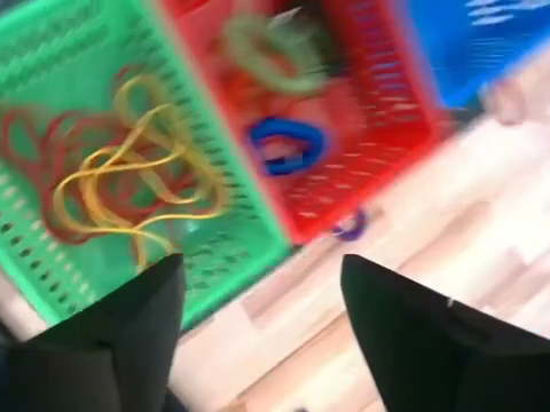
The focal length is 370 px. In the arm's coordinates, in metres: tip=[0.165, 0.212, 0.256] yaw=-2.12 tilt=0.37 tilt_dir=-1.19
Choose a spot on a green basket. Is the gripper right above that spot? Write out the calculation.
Green basket: at (12, 149)
Where the gripper would land: (206, 232)
Offset right in the picture ≈ -0.102 m
Offset up in the picture ≈ 0.046 m
Picture right, in the arm's axes = (cos(yaw), sin(yaw)) = (cos(-2.12), sin(-2.12)) = (-0.522, -0.853)
Picture up, in the arm's axes = (-sin(yaw), cos(yaw)) = (0.853, -0.522)
Move = offset right · picture right + offset up · picture up = -0.102 · (-0.522, -0.853) + 0.046 · (0.853, -0.522) = (0.092, 0.063) m
Target = tip + move = (0.165, 0.212) + (0.092, 0.063) = (0.257, 0.275) m
Distance to move = √(0.092² + 0.063²) = 0.112 m
Lined up (within 0.02 m)? 0.112 ≥ 0.02, so no
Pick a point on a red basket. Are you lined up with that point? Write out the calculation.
Red basket: at (344, 103)
Where the gripper would land: (206, 232)
Offset right in the picture ≈ 0.096 m
Offset up in the picture ≈ 0.083 m
Picture right, in the arm's axes = (cos(yaw), sin(yaw)) = (cos(-2.12), sin(-2.12)) = (-0.522, -0.853)
Picture up, in the arm's axes = (-sin(yaw), cos(yaw)) = (0.853, -0.522)
Move = offset right · picture right + offset up · picture up = 0.096 · (-0.522, -0.853) + 0.083 · (0.853, -0.522) = (0.021, -0.125) m
Target = tip + move = (0.165, 0.212) + (0.021, -0.125) = (0.186, 0.087) m
Distance to move = √(0.021² + (-0.125)²) = 0.127 m
Lined up (within 0.02 m)? 0.127 ≥ 0.02, so no
